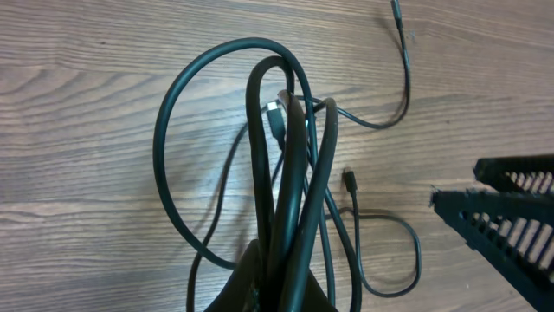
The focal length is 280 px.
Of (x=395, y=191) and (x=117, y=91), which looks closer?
(x=117, y=91)

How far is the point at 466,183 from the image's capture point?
1.259 feet

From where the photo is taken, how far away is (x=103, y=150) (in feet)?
0.875

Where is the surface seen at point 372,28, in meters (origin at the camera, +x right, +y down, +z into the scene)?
(0.123, -0.167, 0.364)

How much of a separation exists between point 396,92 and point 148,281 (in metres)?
0.358

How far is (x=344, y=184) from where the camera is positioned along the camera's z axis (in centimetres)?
33.3

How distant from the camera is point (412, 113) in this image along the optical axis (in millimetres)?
369

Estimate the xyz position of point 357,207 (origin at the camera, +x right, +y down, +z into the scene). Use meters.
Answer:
(0.093, 0.060, 0.332)

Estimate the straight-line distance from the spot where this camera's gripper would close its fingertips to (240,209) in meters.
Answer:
0.207

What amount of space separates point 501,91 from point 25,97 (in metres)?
0.591

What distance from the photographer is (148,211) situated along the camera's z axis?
0.894 ft

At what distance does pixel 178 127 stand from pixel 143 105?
40mm

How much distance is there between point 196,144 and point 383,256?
0.834ft

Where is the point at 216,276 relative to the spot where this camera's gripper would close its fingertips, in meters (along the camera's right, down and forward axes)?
(-0.061, 0.087, 0.189)

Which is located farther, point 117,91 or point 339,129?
point 339,129

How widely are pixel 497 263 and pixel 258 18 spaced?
1.016ft

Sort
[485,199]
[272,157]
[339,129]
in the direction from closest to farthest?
[485,199] < [272,157] < [339,129]

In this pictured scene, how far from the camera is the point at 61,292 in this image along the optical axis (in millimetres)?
248

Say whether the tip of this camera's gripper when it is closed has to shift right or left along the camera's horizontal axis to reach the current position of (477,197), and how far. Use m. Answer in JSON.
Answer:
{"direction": "right", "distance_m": 0.116}

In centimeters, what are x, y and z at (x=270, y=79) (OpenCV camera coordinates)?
(-0.8, -8.7, 31.9)

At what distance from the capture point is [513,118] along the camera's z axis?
42.0cm

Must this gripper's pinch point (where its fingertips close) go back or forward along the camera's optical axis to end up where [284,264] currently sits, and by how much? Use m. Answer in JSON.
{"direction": "back", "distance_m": 0.021}

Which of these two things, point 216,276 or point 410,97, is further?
point 410,97

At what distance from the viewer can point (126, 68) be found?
0.279 meters

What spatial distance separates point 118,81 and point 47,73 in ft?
0.196

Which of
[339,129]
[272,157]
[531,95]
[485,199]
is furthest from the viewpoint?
[531,95]

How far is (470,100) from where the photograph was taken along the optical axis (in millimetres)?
400
